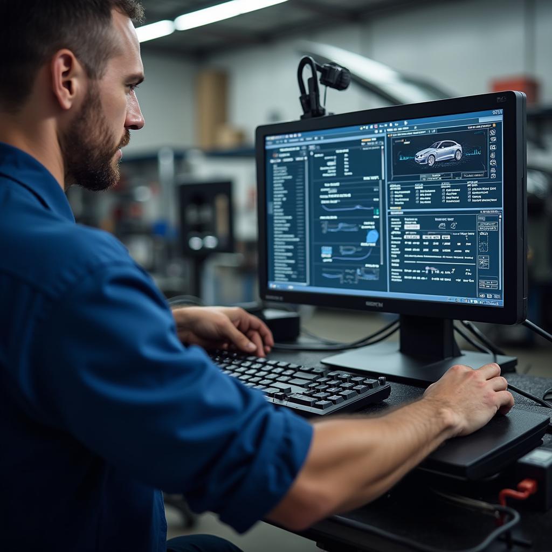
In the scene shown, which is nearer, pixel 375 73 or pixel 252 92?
pixel 375 73

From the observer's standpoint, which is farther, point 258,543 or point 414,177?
point 258,543

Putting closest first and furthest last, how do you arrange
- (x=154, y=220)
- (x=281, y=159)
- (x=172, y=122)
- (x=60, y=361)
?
(x=60, y=361), (x=281, y=159), (x=154, y=220), (x=172, y=122)

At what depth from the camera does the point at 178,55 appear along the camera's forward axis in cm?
811

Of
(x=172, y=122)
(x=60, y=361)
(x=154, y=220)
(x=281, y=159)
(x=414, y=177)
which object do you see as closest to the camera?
(x=60, y=361)

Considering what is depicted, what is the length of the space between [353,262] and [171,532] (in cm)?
139

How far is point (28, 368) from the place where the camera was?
51 cm

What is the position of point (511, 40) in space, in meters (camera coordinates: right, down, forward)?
(2.10, -2.10, 5.51)

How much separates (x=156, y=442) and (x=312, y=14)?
6740 millimetres

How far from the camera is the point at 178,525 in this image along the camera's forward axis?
82.5 inches

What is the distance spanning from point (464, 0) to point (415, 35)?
55cm

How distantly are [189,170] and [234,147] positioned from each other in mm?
571

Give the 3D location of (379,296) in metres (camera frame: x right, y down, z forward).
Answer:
(0.17, 0.03, 1.02)

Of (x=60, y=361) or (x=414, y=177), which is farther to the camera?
(x=414, y=177)

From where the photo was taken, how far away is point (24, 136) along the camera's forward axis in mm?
667

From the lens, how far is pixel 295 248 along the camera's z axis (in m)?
1.15

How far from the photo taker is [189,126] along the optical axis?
831 centimetres

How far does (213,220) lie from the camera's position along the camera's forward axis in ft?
7.30

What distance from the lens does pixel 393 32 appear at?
6.33 meters

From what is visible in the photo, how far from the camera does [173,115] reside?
26.6ft

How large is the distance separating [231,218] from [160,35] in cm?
467

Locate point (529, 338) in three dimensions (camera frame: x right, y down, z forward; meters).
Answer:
(1.79, 0.44, 4.37)

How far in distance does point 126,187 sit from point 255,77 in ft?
7.32
